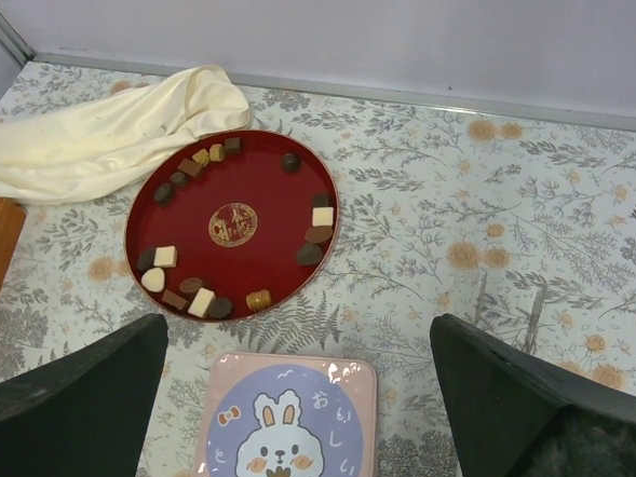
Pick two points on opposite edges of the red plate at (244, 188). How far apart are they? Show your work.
Physical size ≈ 24.6 cm
Edge pixels: (206, 286), (271, 133)
Apparent size = √((271 - 206)² + (286 - 133)²) = 166 px
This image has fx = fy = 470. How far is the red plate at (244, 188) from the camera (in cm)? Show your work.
Distance = focal length · physical size / apparent size = 470 · 24.6 / 166 = 69.7 cm
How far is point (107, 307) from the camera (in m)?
0.64
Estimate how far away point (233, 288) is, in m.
0.61
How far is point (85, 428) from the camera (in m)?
0.09
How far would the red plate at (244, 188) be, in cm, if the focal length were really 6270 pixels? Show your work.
Distance = focal length · physical size / apparent size = 6270 · 24.6 / 166 = 929.2 cm
